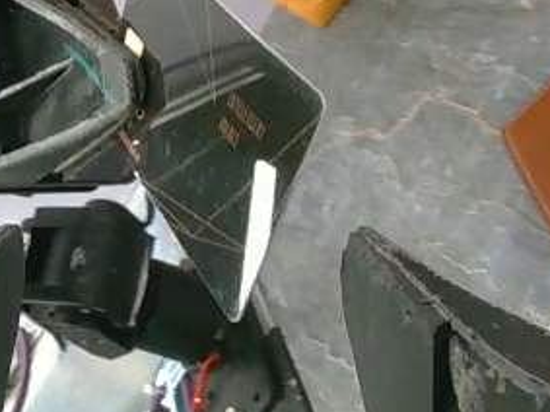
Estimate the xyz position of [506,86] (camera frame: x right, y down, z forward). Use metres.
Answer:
(0.116, -0.061, 0.397)

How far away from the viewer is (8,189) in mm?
247

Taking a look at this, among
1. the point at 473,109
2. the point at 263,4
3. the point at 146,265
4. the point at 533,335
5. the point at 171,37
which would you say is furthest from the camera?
the point at 263,4

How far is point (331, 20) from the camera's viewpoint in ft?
1.908

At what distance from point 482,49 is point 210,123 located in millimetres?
292

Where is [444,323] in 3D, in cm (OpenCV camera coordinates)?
(2.1, 1.4, 9.9)

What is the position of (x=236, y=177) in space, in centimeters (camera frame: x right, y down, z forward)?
(-0.8, -0.6, 16.2)

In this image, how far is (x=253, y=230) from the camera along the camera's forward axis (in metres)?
0.158

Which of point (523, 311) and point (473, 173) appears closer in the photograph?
point (523, 311)

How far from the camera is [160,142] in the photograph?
0.183 m

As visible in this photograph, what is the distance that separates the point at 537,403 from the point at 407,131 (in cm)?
39.2

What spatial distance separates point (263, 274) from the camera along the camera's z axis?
53.5cm

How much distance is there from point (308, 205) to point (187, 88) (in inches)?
13.72

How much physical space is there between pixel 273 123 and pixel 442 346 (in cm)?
6.9

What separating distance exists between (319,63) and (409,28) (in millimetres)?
97

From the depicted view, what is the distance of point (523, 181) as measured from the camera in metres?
0.342

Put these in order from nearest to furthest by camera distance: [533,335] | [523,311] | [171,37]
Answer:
[533,335], [171,37], [523,311]

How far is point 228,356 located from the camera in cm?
51.9

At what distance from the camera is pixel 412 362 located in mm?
108

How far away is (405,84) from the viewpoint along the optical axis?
47.1 centimetres

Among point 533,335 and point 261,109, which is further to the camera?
point 261,109

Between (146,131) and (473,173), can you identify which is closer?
(146,131)
